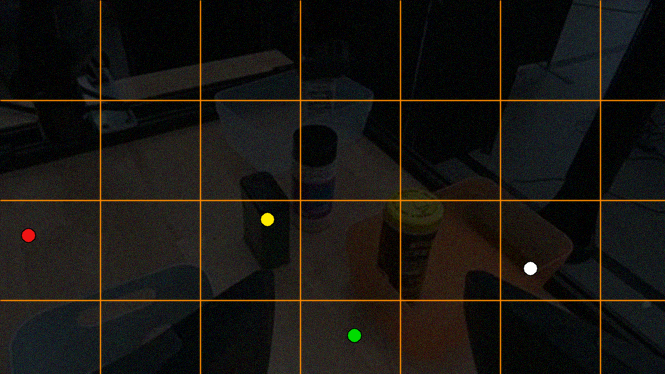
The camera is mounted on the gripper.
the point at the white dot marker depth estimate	47.2 centimetres
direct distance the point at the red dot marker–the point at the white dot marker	52.3 centimetres
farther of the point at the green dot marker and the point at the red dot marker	the point at the red dot marker
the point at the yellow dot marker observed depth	42.2 centimetres
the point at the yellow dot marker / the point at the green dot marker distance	13.2 centimetres
